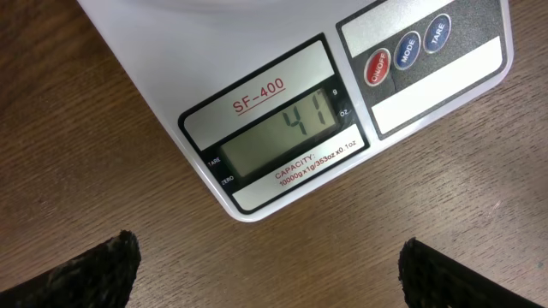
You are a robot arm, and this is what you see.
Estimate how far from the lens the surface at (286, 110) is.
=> 11.8 centimetres
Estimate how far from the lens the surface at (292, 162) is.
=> 12.6 centimetres
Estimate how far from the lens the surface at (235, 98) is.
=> 11.2 centimetres
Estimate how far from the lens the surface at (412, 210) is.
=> 16.1 centimetres
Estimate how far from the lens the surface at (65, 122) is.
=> 12.7 centimetres
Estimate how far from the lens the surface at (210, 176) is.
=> 12.2 centimetres
